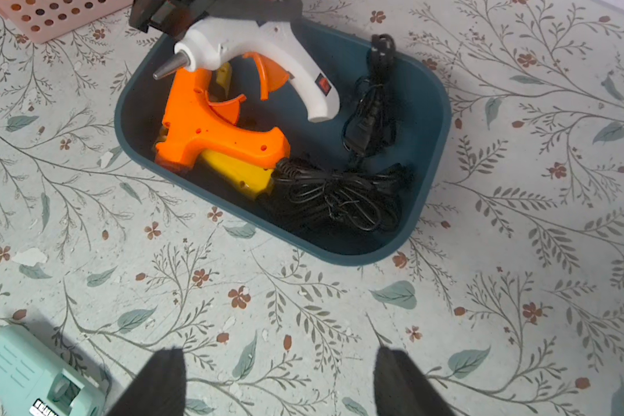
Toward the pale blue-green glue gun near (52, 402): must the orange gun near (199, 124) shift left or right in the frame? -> left
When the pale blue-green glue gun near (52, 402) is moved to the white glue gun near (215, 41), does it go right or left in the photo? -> right
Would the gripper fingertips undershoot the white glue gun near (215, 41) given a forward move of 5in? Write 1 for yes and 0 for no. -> 1
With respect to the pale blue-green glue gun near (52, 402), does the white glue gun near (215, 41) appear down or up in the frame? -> up
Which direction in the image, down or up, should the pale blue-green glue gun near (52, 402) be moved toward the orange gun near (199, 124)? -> up
